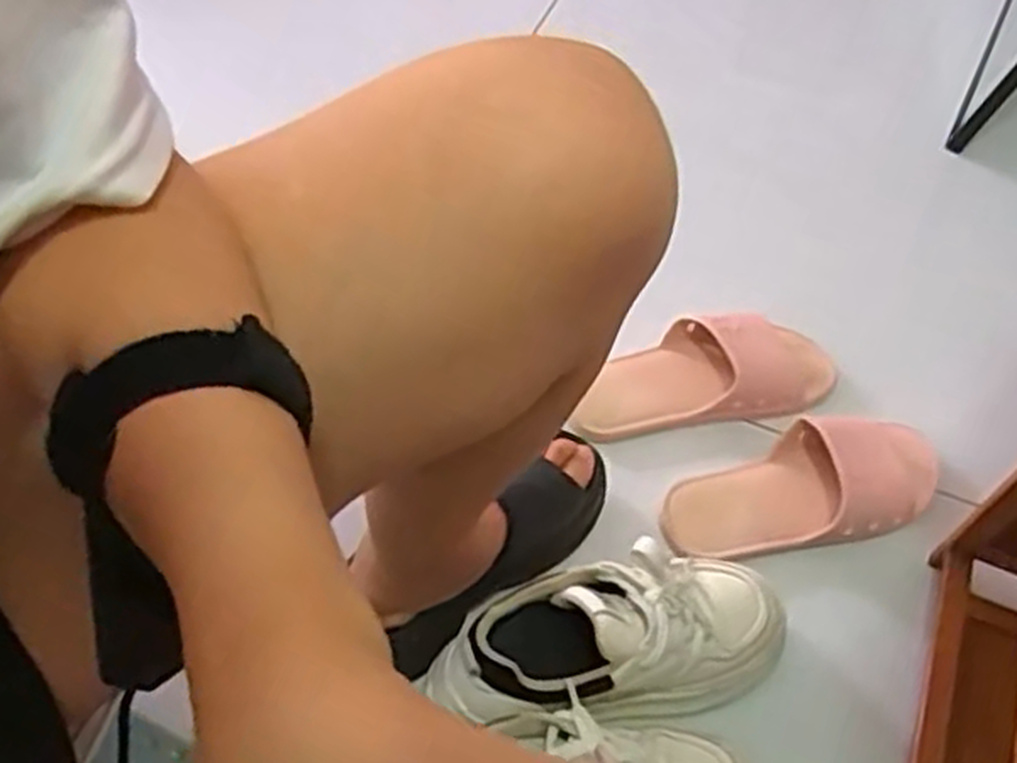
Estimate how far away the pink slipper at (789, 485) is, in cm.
78.3
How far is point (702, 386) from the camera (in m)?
0.808
